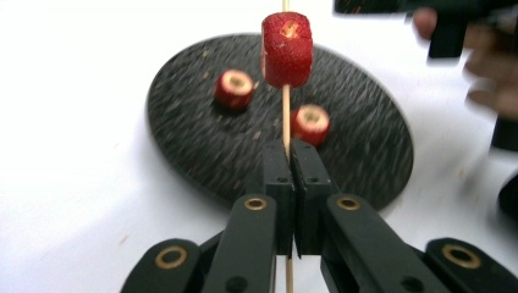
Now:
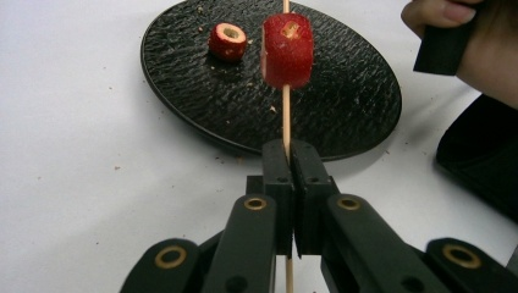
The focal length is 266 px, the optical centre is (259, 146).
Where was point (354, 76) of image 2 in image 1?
[363, 119]
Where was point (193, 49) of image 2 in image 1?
[199, 98]
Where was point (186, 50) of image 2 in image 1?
[192, 101]
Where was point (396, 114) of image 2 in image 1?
[409, 164]
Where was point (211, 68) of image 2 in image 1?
[218, 120]
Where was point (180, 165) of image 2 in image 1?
[188, 232]
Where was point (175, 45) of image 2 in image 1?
[180, 97]
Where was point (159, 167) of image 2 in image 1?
[167, 236]
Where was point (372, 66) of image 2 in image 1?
[380, 108]
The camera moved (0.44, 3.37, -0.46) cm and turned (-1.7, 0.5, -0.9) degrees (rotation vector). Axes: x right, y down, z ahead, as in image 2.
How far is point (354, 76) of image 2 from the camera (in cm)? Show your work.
Same point in image 1: (363, 119)
Lens distortion: small
Corrected for the turn = (363, 119) rotated by (1.7, -0.5, 0.9) degrees = (361, 113)
Shift in y = 113 - 76 = 37 px
Pixels from centre = 113 - 146 = -33 px
Depth = (focal length * move down - pixels from centre * move ahead) / shift = (266 * 3.37 - (-33) * (-0.46)) / 37 = (896.42 - 15.18) / 37 = 881.24 / 37 = 23.8 cm
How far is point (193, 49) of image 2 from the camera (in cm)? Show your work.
Same point in image 1: (199, 98)
Lens distortion: small
Corrected for the turn = (199, 98) rotated by (1.7, -0.5, 0.9) degrees = (197, 89)
Shift in y = 89 - 49 = 40 px
Pixels from centre = 89 - 146 = -57 px
Depth = (focal length * move down - pixels from centre * move ahead) / shift = (266 * 3.37 - (-57) * (-0.46)) / 40 = (896.42 - 26.22) / 40 = 870.2 / 40 = 21.8 cm
